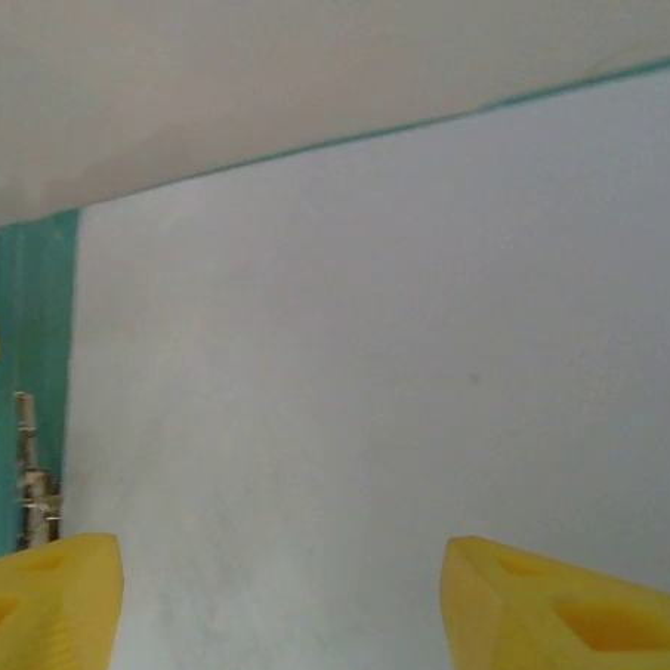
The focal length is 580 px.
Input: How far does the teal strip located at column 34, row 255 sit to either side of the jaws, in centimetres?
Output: left: 10
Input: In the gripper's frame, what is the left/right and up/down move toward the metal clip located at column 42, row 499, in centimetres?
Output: left: 8, down: 6
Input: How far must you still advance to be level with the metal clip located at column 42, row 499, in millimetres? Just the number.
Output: 87
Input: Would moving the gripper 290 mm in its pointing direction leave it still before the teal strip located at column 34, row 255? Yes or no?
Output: No
